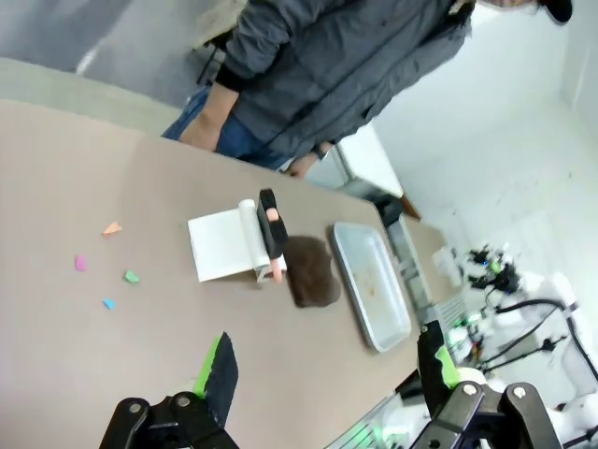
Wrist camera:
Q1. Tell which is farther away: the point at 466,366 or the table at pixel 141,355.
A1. point at 466,366

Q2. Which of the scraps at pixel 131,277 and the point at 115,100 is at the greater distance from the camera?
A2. point at 115,100

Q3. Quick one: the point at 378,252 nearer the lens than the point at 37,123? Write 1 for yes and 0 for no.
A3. 0

